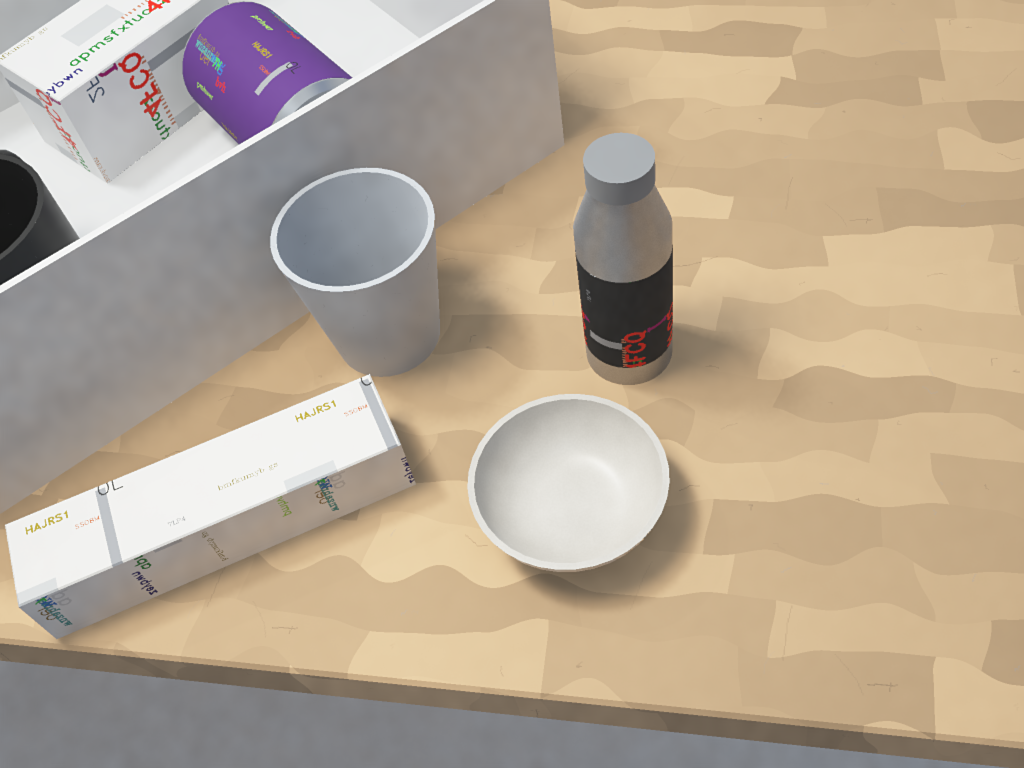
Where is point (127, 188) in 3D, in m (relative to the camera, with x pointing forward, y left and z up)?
(0.681, 0.239, 0.121)

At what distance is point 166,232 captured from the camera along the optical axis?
0.51 metres

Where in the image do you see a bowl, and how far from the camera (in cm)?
[568, 482], 52.3 cm

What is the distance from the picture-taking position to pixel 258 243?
55.4 cm

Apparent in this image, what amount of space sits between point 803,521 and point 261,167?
304mm

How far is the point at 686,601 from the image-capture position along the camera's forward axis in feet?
1.59

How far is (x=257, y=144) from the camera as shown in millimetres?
516

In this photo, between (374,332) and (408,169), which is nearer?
(374,332)

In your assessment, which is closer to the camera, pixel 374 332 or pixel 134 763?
pixel 374 332

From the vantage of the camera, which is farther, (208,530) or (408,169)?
(408,169)

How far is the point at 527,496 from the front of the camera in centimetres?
52.1

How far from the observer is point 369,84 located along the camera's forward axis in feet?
1.76

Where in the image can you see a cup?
[359,248]

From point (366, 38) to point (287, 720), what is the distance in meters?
0.94

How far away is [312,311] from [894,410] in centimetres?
28.6

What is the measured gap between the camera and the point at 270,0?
77.7cm

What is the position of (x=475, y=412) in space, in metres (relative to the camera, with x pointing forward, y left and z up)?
(0.557, 0.019, -0.014)

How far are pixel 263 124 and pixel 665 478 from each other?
0.987ft

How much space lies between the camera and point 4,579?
0.53 m
